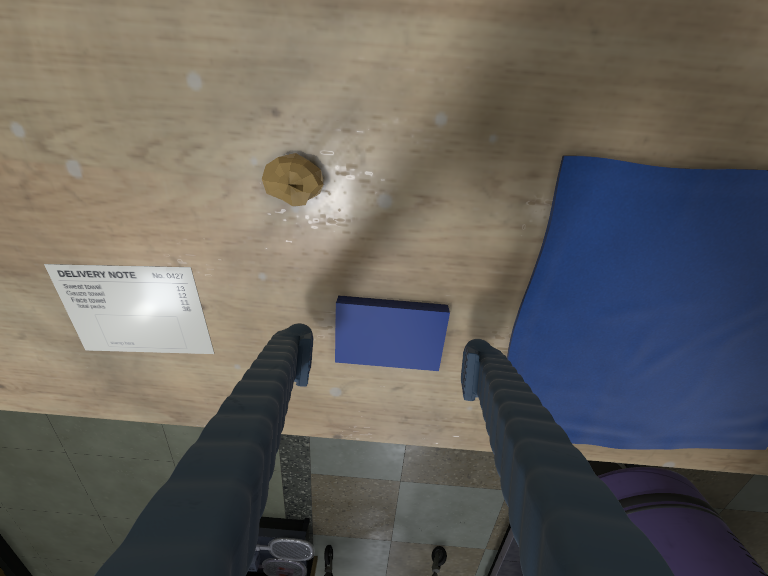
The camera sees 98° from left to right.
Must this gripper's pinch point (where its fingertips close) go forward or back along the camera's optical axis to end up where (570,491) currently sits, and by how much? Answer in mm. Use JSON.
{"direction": "back", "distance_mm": 204}

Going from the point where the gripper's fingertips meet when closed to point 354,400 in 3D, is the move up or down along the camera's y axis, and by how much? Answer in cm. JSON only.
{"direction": "down", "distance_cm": 7.1}

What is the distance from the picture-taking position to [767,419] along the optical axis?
1.252 ft

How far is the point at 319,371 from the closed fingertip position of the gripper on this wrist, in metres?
0.118

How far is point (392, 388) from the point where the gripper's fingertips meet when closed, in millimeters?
107

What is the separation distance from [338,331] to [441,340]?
104mm

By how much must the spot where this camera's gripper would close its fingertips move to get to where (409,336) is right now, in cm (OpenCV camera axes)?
(2.3, -1.4, 4.0)

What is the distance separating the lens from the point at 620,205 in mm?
283

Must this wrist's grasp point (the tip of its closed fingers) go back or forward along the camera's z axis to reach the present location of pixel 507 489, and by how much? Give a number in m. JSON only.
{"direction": "back", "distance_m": 0.166}

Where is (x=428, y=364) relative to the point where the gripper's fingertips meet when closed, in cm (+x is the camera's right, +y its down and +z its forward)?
(4.4, 1.7, 5.5)

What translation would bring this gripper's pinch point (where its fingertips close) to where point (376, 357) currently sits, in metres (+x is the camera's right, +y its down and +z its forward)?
(-0.011, 0.010, 0.053)

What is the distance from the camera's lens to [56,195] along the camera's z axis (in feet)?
0.991

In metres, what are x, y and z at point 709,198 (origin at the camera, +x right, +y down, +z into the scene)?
(0.269, -0.074, 0.278)

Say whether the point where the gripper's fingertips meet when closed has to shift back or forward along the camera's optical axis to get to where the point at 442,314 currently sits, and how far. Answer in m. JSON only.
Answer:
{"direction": "forward", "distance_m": 0.027}

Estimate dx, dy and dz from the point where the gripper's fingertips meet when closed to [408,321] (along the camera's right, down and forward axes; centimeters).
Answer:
(2.1, -3.0, 3.2)

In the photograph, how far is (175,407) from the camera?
0.416 m

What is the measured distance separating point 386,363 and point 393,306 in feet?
0.222

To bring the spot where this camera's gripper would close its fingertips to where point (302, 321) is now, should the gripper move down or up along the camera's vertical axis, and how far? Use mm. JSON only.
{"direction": "up", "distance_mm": 27}

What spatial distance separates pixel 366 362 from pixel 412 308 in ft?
0.262

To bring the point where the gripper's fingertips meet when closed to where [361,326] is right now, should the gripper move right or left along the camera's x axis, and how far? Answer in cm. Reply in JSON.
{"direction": "left", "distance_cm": 2.5}
